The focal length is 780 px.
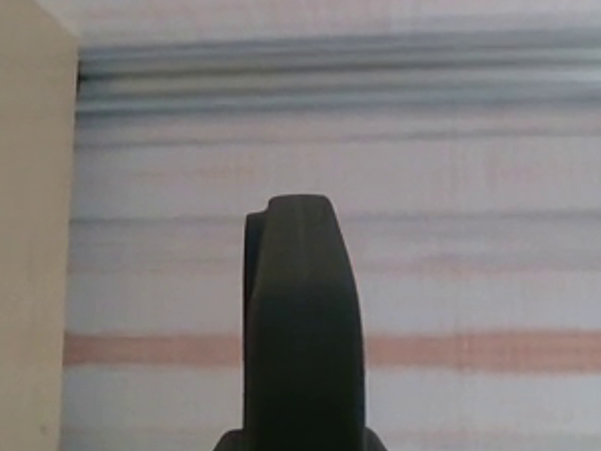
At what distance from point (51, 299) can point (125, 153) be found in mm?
173

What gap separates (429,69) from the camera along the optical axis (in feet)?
2.31

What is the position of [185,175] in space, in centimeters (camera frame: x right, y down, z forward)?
(-10.9, -4.8, 73.4)

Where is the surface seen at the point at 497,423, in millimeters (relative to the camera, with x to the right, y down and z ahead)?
(170, 170, 682)

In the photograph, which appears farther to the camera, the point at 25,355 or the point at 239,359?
the point at 239,359

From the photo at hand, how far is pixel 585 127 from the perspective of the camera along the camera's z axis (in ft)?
2.31

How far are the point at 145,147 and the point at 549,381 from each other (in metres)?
0.42

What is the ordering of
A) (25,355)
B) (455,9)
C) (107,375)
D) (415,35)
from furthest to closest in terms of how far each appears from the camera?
(107,375) > (415,35) > (455,9) > (25,355)

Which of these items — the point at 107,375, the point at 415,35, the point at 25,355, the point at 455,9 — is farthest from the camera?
the point at 107,375

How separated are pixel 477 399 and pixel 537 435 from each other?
0.06 meters

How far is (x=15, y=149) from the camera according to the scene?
0.57 m

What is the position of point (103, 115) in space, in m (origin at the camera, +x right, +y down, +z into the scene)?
(-0.190, -0.106, 0.746)

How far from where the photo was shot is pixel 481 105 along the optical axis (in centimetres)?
71.5

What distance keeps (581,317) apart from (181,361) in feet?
1.17

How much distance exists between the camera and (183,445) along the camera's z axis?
706 mm

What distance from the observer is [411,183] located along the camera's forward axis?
2.339 feet

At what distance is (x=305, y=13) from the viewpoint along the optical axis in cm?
63.2

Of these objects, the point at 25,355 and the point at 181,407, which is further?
the point at 181,407

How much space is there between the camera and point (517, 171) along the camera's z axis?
705 millimetres

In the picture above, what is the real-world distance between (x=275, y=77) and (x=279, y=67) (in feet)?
0.04

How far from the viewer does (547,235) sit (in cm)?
69.6

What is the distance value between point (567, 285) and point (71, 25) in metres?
0.48

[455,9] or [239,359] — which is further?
[239,359]
